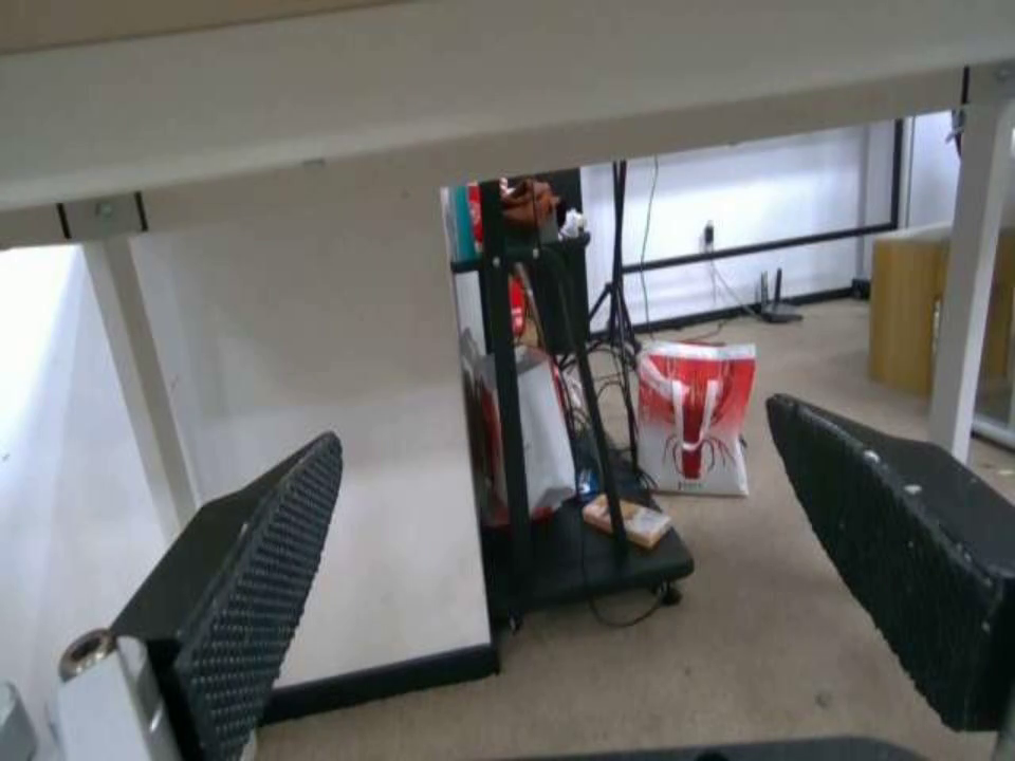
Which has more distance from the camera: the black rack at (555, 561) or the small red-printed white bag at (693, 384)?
the small red-printed white bag
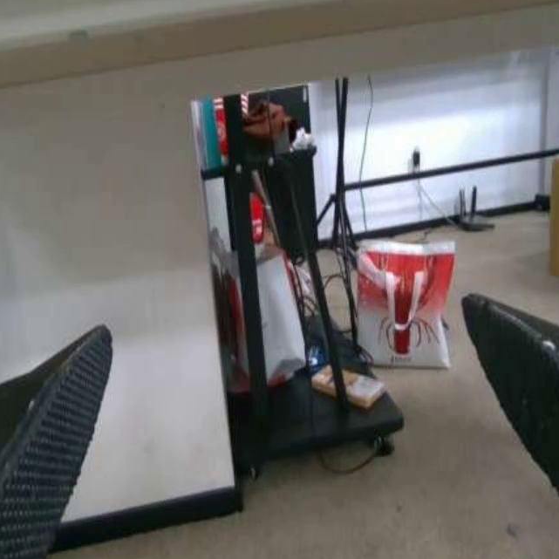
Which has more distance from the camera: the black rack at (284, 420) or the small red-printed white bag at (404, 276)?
the small red-printed white bag
